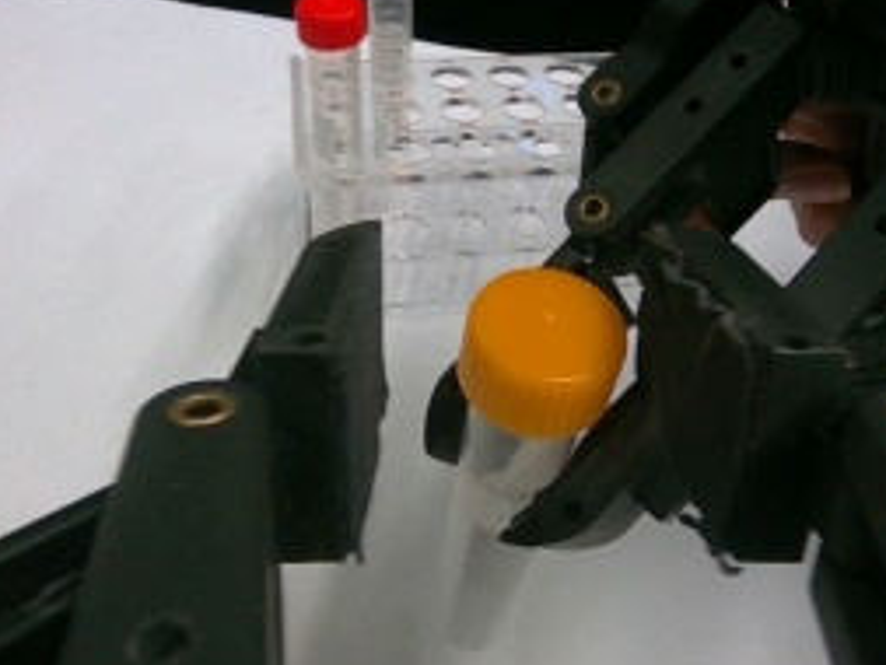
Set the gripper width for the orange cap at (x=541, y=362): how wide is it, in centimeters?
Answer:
1.9 centimeters
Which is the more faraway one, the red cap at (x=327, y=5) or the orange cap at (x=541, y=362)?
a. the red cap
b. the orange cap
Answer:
a.
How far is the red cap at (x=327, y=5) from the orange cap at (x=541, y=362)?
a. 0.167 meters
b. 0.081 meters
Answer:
a.
